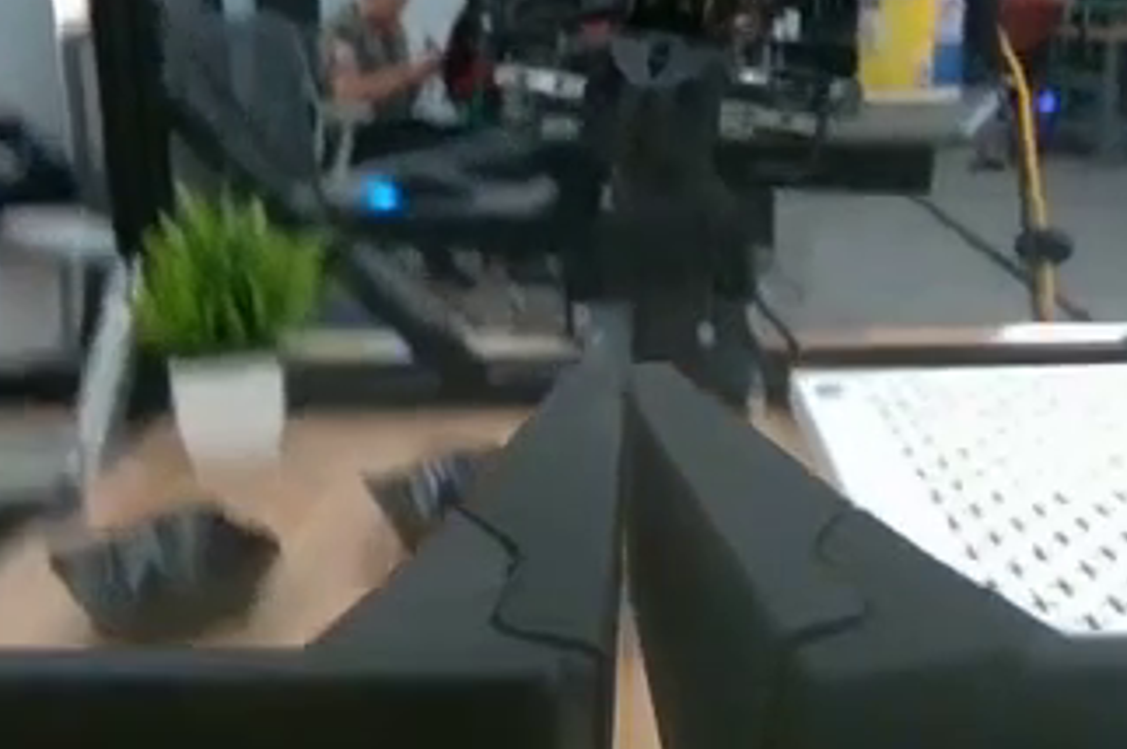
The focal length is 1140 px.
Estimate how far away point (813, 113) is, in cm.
61.1
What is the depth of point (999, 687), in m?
0.042
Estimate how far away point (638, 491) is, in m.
0.086
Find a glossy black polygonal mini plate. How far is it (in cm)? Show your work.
Pixel: (166, 575)
Edges: (78, 602), (277, 546)
Span in pixels = √((277 - 78)² + (602 - 546)²) = 207 px
Actual span ≈ 8.6 cm
Distance from the camera = focal length × actual span / span in pixels = 1140 × 8.6 / 207 = 47.4 cm
